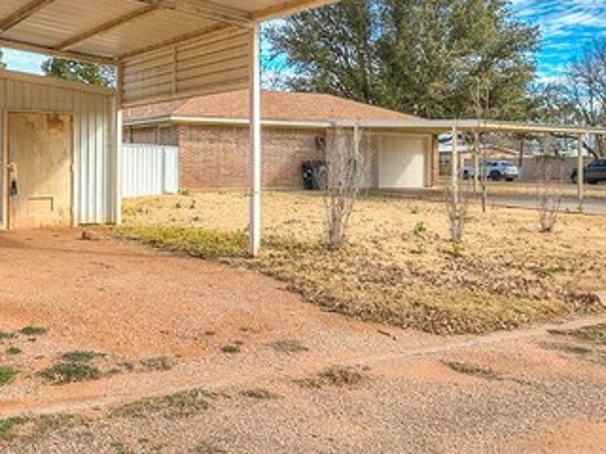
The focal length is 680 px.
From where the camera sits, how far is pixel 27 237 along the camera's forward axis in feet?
33.4

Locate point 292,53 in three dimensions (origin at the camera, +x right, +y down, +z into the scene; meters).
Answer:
(-0.66, -10.68, 41.75)

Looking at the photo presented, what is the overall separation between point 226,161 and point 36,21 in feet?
50.8

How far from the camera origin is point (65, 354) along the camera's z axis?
4.56 meters

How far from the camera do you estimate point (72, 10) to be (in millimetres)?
8997

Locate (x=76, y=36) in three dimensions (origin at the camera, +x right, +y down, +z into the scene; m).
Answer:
(-3.69, -3.11, 10.59)

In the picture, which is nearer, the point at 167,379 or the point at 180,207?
the point at 167,379

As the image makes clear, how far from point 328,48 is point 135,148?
23431mm

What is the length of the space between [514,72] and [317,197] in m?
23.3

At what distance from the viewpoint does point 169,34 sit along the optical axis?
10.2 m

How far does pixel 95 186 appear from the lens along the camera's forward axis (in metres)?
12.1

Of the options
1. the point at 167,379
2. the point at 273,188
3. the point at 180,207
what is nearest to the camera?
the point at 167,379

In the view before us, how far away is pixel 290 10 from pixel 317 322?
4.36 m

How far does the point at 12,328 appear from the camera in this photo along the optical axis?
16.7 ft

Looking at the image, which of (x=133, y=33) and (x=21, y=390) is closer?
(x=21, y=390)

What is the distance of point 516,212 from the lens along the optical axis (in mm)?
18227

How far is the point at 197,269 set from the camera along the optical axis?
8.13 meters

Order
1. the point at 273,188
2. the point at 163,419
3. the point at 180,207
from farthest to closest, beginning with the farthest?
the point at 273,188 > the point at 180,207 > the point at 163,419

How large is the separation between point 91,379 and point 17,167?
787cm

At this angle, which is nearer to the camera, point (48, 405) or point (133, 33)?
point (48, 405)

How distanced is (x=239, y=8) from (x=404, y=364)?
18.3ft

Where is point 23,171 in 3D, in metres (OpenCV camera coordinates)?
(-4.74, -0.93, 11.04)

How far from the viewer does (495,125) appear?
667 inches
